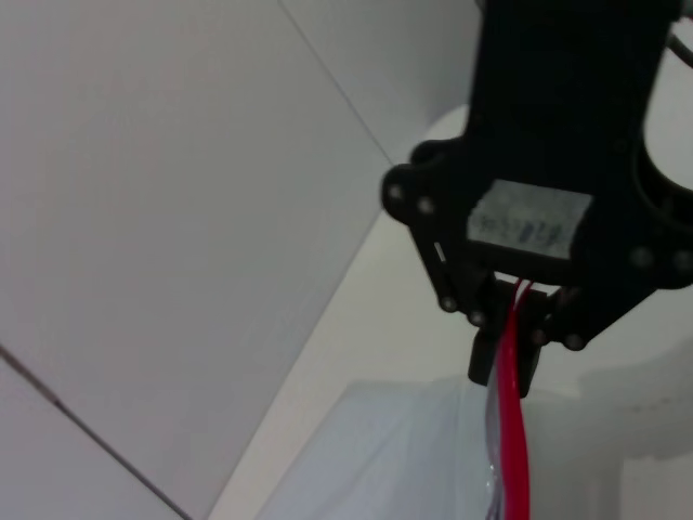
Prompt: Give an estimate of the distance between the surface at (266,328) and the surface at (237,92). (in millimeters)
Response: 222 mm

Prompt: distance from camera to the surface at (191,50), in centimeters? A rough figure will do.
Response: 59 cm

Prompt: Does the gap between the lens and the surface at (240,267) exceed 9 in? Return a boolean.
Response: true

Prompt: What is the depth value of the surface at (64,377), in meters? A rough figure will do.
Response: 0.47 m

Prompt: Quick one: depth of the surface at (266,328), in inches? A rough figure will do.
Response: 24 in

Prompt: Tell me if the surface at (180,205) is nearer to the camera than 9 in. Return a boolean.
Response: false

